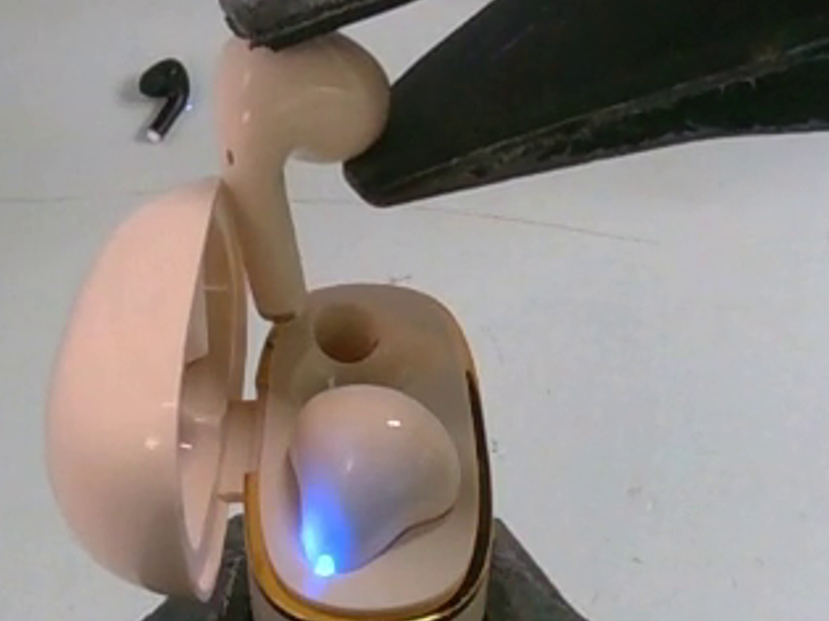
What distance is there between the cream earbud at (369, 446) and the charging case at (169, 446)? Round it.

2 cm

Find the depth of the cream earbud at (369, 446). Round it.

10 cm

